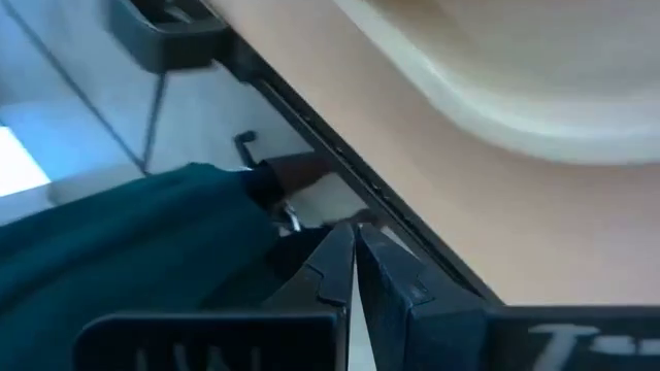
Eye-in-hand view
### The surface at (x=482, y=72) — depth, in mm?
Estimated at 135 mm.

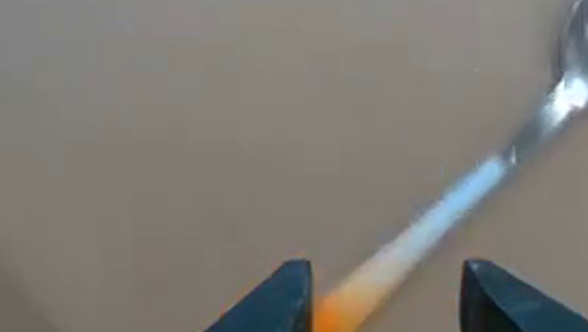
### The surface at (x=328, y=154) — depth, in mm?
Estimated at 180 mm.

